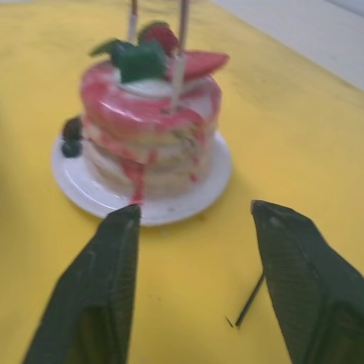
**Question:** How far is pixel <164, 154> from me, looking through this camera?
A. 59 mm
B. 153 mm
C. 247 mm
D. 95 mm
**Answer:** B

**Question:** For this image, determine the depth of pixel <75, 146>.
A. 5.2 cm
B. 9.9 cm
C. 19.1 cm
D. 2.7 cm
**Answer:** C

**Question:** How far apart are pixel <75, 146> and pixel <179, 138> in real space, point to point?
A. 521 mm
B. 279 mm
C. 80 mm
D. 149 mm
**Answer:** C

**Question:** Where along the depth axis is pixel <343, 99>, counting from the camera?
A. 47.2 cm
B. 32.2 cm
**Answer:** B

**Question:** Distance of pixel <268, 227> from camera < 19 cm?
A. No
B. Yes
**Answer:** B

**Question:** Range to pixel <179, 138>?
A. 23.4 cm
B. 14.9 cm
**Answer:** B

